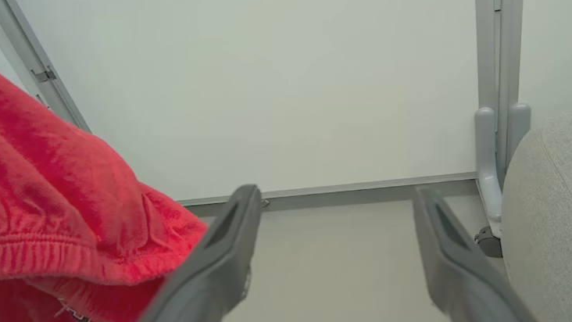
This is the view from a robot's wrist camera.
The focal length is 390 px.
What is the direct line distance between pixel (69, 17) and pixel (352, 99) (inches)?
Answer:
Straight line: 25.8 in.
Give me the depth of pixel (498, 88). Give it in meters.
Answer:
0.741 m from the camera.
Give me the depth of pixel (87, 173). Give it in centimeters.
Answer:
Looks like 19.8 cm.
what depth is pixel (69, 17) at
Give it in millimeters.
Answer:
889 mm.
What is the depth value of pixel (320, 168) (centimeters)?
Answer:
94.4 cm.
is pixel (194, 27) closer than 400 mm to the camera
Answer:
no
